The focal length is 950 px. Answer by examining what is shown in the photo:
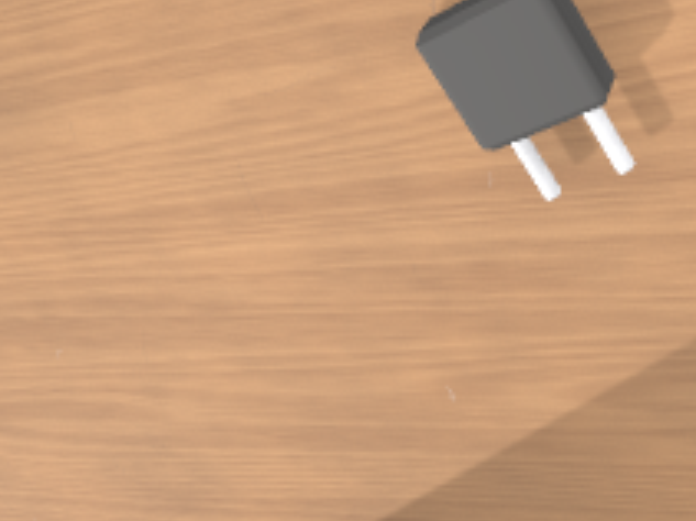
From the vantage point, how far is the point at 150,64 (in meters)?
0.254

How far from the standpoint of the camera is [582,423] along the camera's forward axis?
0.273 m

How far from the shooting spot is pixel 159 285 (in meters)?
0.306

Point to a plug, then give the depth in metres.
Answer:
[522, 67], 0.199 metres

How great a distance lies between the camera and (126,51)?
0.254 m

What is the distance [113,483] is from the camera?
15.25 inches

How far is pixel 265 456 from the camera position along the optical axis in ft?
1.114

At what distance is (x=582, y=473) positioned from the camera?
28.5cm
